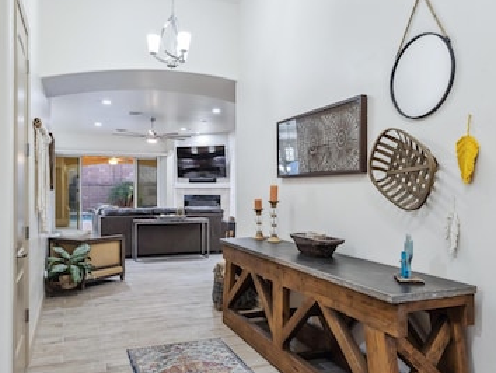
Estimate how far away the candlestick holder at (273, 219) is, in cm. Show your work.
Opposite edges: (274, 201), (273, 242)
True size ≈ 37.1 cm
Apparent size = √((274 - 273)² + (242 - 201)²) = 41 px
Focal length ≈ 430 px
Depth = focal length × true size / apparent size = 430 × 37.1 / 41 = 389.1 cm
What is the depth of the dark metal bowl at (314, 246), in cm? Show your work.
Opposite edges: (290, 235), (342, 244)
True size ≈ 36.6 cm
Apparent size = √((342 - 290)² + (244 - 235)²) = 53 px
Depth = focal length × true size / apparent size = 430 × 36.6 / 53 = 296.9 cm
